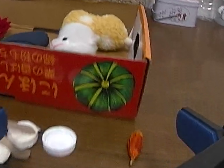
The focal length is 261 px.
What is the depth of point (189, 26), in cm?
59.4
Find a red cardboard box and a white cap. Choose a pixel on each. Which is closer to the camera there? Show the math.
Red cardboard box: pixel (36, 72), depth ≈ 25.3 cm
White cap: pixel (59, 140), depth ≈ 21.4 cm
Comparison: 21.4 < 25.3
Closer to the camera: white cap
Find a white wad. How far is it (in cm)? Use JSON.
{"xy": [19, 140], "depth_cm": 20.9}
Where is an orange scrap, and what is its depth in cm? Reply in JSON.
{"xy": [134, 145], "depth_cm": 21.4}
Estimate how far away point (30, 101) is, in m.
0.27
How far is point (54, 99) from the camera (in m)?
0.26
